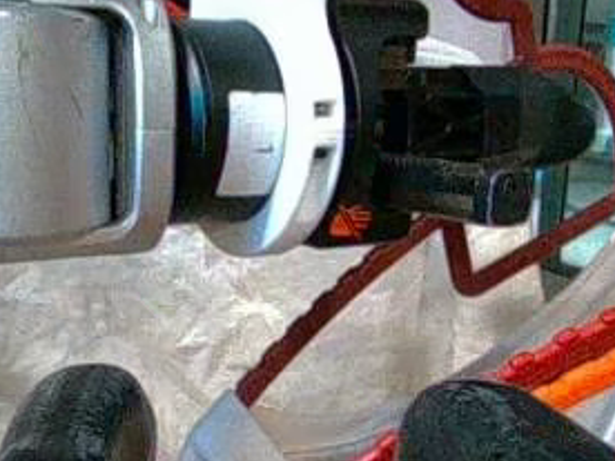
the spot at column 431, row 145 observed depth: 21.7 centimeters
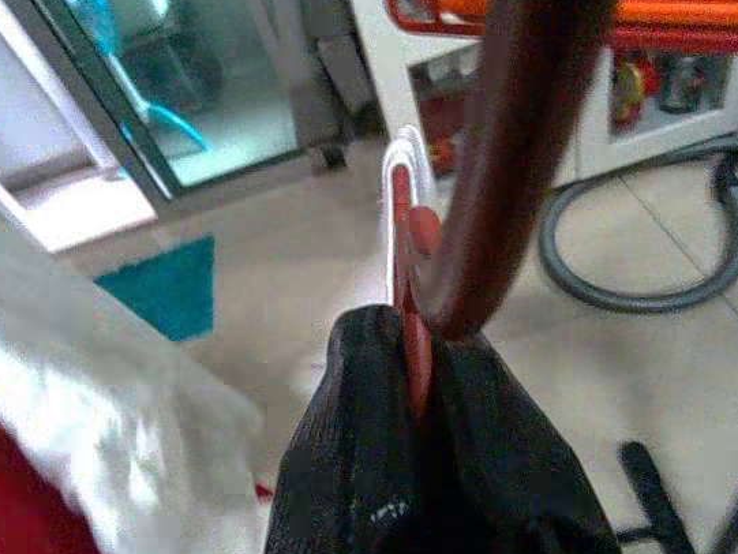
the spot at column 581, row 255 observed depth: 103.2 centimeters
